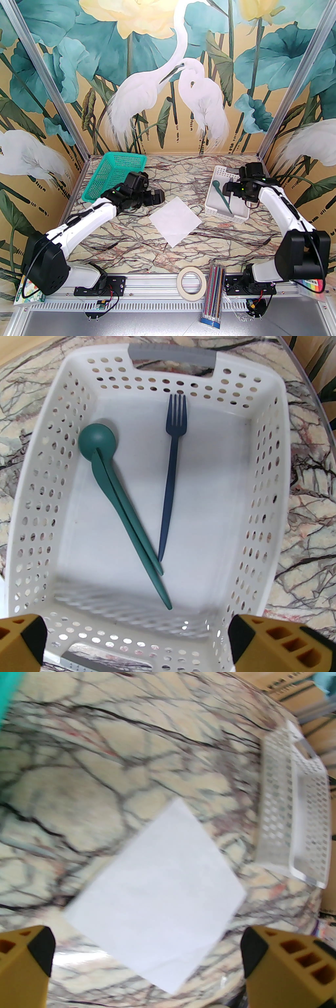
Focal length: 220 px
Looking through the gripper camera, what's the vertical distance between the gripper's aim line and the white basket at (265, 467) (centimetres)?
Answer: up by 3.6
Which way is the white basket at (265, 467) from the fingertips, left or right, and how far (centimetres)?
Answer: right by 11.1
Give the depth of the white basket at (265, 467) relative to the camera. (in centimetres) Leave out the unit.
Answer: 17.3
